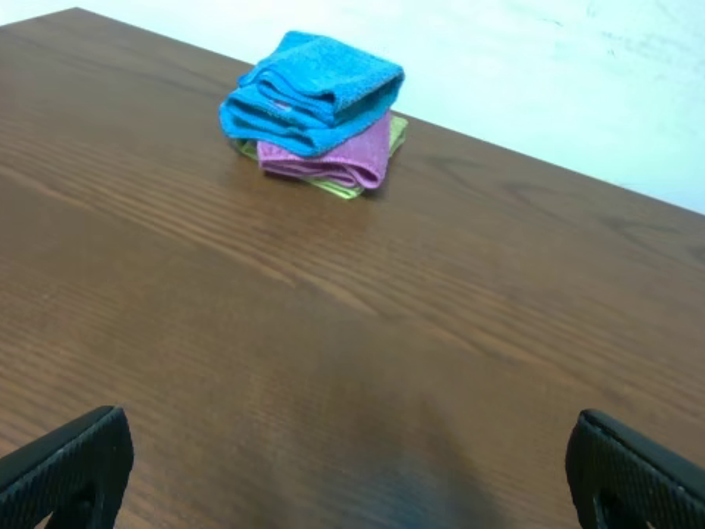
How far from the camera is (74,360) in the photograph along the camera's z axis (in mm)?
254

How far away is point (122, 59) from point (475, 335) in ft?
1.677

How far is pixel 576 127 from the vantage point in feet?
1.912

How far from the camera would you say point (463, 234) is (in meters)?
0.429

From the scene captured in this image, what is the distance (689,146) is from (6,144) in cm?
70.0

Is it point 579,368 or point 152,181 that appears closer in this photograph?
point 579,368

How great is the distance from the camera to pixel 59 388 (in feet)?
0.791

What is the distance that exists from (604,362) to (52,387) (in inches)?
13.84

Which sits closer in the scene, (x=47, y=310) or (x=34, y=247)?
(x=47, y=310)

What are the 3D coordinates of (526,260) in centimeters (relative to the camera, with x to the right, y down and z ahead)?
(15.2, -0.3, 41.8)

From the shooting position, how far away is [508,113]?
59.7cm

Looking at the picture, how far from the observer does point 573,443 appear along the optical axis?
9.5 cm

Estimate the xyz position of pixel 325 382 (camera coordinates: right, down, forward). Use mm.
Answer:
(-16, 69, 280)

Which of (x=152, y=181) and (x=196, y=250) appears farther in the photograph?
(x=152, y=181)

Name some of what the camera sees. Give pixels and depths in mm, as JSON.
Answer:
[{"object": "flat yellow-green cloth", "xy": [341, 191], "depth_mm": 433}, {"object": "pale wall", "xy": [636, 75], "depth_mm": 535}, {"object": "flat purple cloth", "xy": [345, 156], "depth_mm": 398}]

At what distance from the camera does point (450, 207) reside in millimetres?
457

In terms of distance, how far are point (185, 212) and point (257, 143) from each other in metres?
0.107

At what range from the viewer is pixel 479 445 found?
27.0 centimetres
